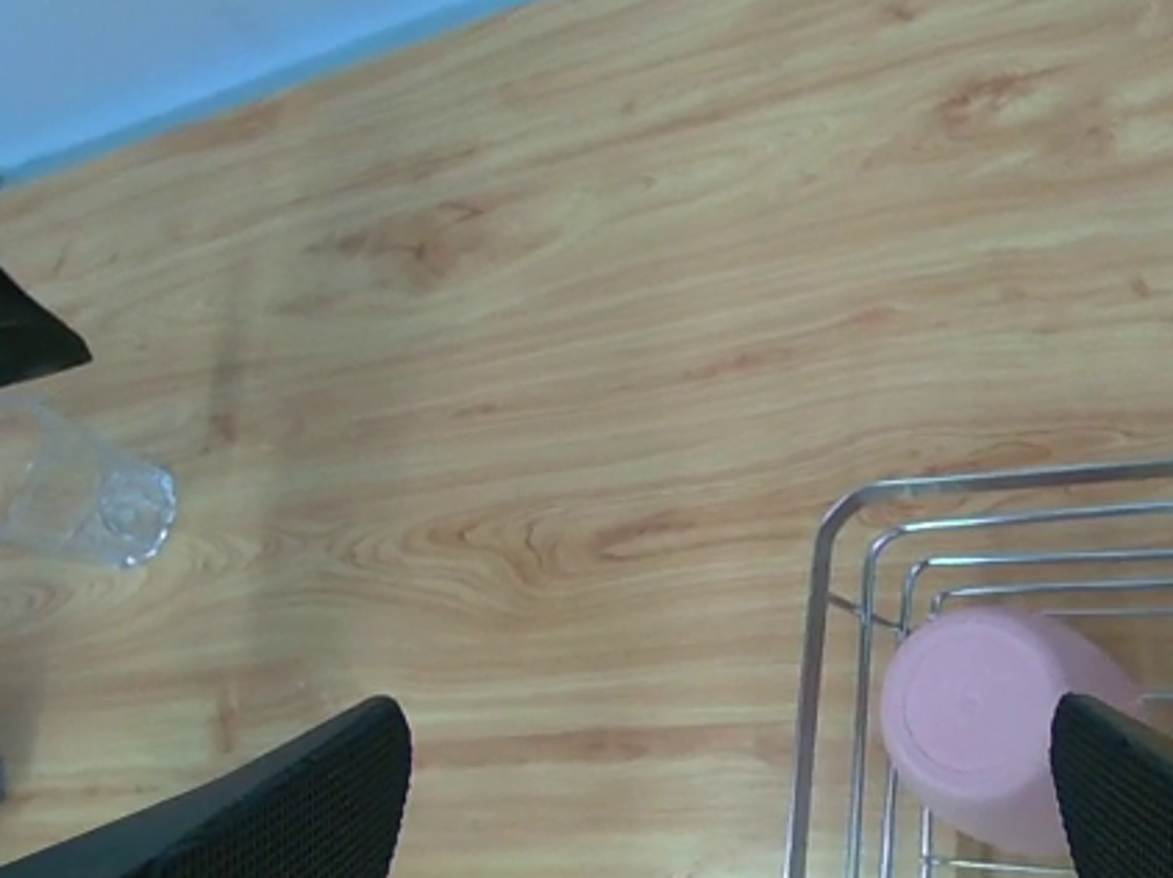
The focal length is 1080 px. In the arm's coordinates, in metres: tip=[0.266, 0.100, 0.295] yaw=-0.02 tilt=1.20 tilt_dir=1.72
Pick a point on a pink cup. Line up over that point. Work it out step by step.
Pink cup: at (977, 684)
Spot straight below the gripper: (968, 805)
Error right in the picture ≈ 0.005 m
Error up in the picture ≈ 0.031 m
Picture right, in the arm's axes = (cos(yaw), sin(yaw)) = (cos(-0.02), sin(-0.02)) = (1.000, -0.020)
Picture up, in the arm's axes = (-sin(yaw), cos(yaw)) = (0.020, 1.000)
Move = error right × picture right + error up × picture up = 0.005 × (1.000, -0.020) + 0.031 × (0.020, 1.000) = (0.006, 0.031) m
Target = tip + move = (0.266, 0.100) + (0.006, 0.031) = (0.272, 0.131) m
Length of the move = √(0.006² + 0.031²) = 0.032 m
Lined up before the move (within 0.02 m)? 0.032 ≥ 0.02, so no
